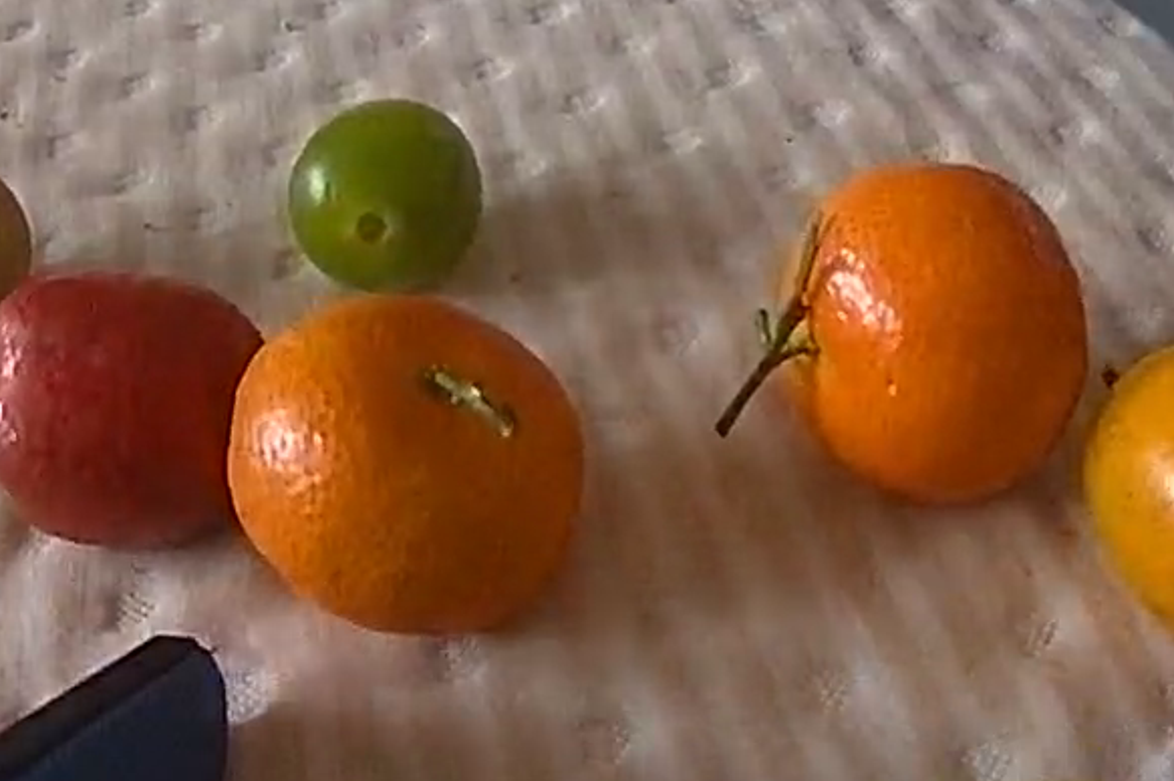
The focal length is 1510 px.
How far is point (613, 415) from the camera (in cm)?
19.2
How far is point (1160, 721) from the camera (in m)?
0.155
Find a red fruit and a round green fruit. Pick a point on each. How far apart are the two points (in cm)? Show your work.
Red fruit: pixel (111, 409), depth ≈ 15.7 cm
Round green fruit: pixel (383, 198), depth ≈ 19.7 cm
Difference across the image ≈ 3.4 cm
Depth difference = 19.7 - 15.7 = 4.0 cm
Distance = √(difference across the image² + depth difference²) = √(3.4² + 4.0²) = 5.2 cm
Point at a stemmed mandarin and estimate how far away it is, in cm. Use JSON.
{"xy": [933, 335], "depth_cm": 16.0}
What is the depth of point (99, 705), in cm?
12.0
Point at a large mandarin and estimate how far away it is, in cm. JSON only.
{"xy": [409, 465], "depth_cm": 14.7}
